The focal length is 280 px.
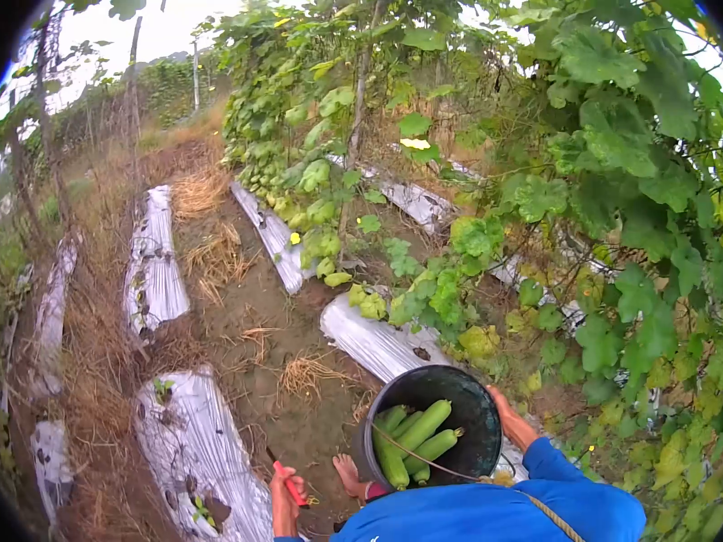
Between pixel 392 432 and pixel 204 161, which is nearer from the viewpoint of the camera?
pixel 392 432

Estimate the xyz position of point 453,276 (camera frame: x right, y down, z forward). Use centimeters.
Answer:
(30.1, 1.6, 87.5)

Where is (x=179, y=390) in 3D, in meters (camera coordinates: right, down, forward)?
(-1.027, 0.654, 1.199)

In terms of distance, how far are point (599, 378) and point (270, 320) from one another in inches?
71.41

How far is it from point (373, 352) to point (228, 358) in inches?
35.08

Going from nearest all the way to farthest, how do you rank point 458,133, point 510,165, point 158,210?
point 510,165 < point 458,133 < point 158,210

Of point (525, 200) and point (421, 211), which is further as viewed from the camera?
point (421, 211)

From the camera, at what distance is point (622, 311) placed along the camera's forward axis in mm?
401

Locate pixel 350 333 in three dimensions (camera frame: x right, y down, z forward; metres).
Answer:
(-0.066, 0.369, 1.612)

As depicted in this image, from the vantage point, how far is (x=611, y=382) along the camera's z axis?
594mm

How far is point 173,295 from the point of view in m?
1.749

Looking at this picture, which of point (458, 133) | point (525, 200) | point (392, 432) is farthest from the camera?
point (458, 133)

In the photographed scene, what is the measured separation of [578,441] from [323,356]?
4.821 feet

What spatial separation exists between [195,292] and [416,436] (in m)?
1.963

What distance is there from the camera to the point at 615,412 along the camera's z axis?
62.2cm

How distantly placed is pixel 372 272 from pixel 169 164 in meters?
4.525

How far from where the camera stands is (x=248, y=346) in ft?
5.266

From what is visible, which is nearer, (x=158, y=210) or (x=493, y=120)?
(x=493, y=120)

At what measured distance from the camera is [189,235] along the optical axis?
230.2cm

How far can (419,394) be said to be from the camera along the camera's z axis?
675mm

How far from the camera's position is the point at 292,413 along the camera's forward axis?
4.339 ft

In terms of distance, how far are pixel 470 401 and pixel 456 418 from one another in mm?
80

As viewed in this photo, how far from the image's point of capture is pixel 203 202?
109.58 inches
